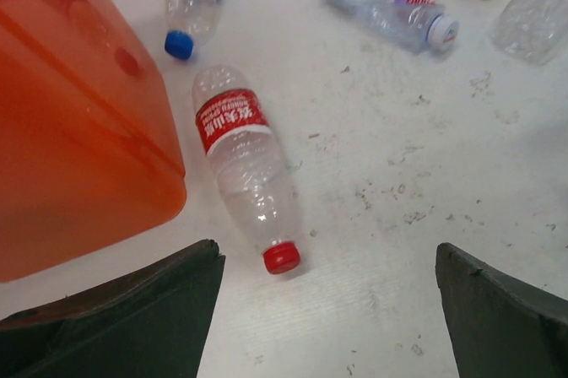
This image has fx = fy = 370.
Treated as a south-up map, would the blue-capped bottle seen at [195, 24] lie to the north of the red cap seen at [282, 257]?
no

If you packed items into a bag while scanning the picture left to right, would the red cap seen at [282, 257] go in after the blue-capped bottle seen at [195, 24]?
yes

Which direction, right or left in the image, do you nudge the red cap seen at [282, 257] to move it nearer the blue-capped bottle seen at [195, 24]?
left

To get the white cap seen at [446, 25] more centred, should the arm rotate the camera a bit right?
yes

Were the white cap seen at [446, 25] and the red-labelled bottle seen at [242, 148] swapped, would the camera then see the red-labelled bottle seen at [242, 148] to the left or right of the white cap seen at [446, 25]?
right

